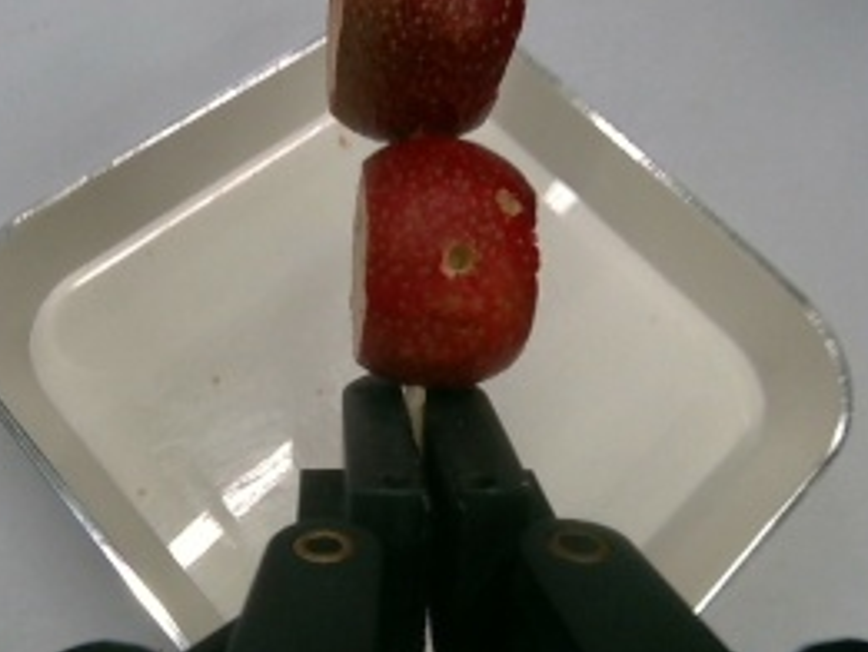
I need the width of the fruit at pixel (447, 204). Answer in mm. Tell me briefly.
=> Probably around 23 mm.
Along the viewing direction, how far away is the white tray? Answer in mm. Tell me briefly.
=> About 162 mm.
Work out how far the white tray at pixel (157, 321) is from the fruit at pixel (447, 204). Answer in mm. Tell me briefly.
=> Close to 91 mm.
